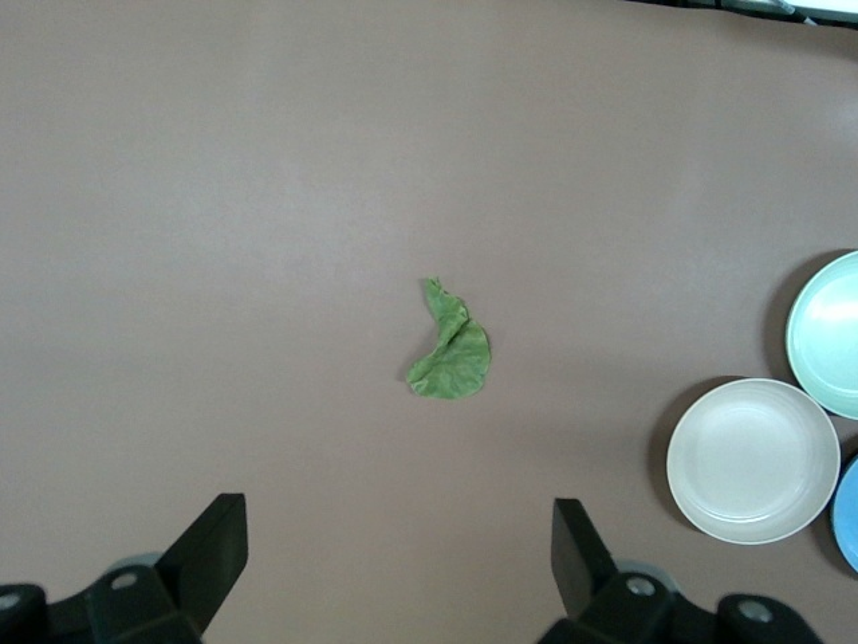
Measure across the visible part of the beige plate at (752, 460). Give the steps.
Physical size ≈ 19.9 cm
Edges: (753, 379), (753, 544)
Apparent size = 544 - 379 = 165 px
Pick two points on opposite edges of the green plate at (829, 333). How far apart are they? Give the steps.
Physical size ≈ 15.6 cm
Edges: (821, 269), (821, 404)
Apparent size = 404 - 269 = 135 px
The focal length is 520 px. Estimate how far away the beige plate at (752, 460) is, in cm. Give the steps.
Distance = focal length × physical size / apparent size = 520 × 19.9 / 165 = 62.7 cm
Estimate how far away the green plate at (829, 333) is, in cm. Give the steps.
Distance = focal length × physical size / apparent size = 520 × 15.6 / 135 = 60.1 cm
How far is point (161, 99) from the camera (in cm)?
61.3
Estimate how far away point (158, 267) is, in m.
0.628
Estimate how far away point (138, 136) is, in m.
0.616
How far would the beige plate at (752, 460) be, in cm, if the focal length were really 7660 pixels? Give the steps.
Distance = focal length × physical size / apparent size = 7660 × 19.9 / 165 = 923.8 cm
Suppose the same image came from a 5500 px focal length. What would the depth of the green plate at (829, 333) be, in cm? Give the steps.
Distance = focal length × physical size / apparent size = 5500 × 15.6 / 135 = 635.6 cm
